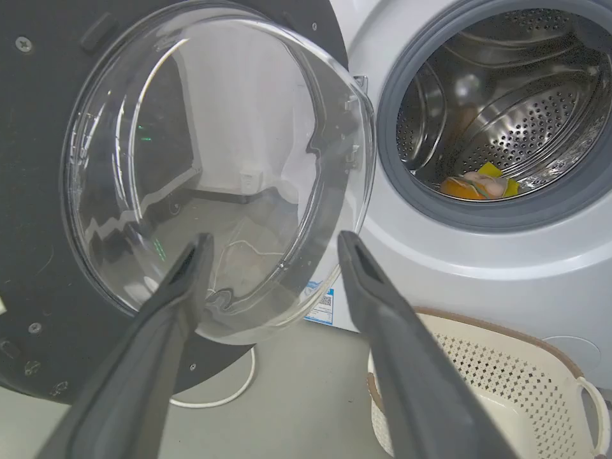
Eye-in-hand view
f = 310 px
The point at (597, 242) or the point at (479, 368), which one's closer? Tell me briefly.
The point at (597, 242) is in front.
What's the depth to the point at (508, 48)? Round it. Tell me briefly.
Around 27 in.
Give an estimate of the distance between the point at (341, 361) and the point at (531, 269). Round it. Tell me briefly.
They're about 15 in apart.
Depth reading at the point at (587, 377)? Round it. Tell me briefly.
That's 23 in.
How far are the point at (508, 48) and the point at (587, 377) from each other? Round it. Tell me briefly.
Roughly 26 in.
Which sits in front relative to the camera, the point at (460, 22) or the point at (341, 361)? Tell me briefly.
Pretty sure it's the point at (460, 22).
